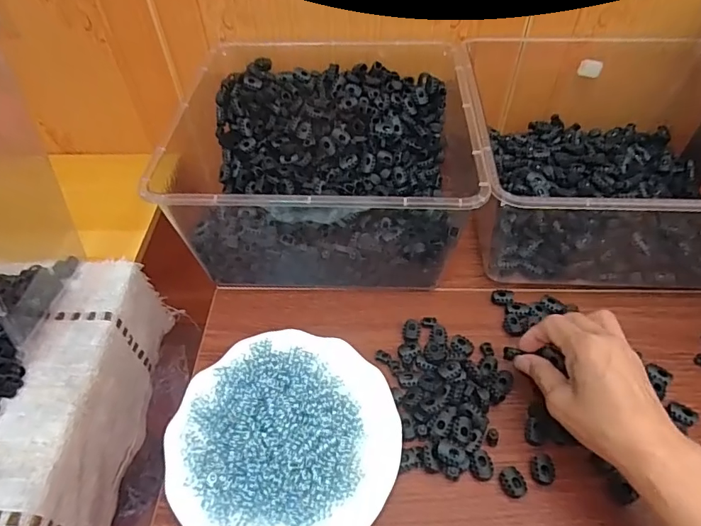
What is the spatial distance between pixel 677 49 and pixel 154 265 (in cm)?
68.3

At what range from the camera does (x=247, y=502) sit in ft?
1.126

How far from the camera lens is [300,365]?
1.341 feet

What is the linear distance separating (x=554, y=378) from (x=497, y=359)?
71 mm

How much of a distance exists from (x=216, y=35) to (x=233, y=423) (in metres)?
0.453

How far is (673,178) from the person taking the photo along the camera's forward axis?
536 millimetres

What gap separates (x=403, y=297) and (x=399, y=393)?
0.368 feet

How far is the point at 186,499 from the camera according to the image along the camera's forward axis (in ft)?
1.121

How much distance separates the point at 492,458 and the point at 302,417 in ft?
0.523

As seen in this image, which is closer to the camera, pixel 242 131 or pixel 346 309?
pixel 346 309

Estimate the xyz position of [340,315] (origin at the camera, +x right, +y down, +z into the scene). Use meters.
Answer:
(-0.010, 0.054, 0.480)

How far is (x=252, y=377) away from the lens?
397 millimetres

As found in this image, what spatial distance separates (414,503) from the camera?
0.364 metres

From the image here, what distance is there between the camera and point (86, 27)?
55.7 centimetres

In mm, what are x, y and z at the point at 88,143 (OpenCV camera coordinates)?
(-391, -178, 686)

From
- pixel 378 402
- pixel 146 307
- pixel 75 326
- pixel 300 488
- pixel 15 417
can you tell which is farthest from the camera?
pixel 146 307

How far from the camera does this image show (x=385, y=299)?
492 millimetres

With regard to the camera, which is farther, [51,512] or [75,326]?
[75,326]

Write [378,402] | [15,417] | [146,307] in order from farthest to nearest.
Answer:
1. [146,307]
2. [15,417]
3. [378,402]

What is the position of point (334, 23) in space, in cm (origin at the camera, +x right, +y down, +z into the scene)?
(-2.0, -28.8, 55.5)

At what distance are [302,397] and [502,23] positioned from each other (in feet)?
1.592

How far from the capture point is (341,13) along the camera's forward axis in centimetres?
54.9

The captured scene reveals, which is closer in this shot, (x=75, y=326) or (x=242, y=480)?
(x=242, y=480)
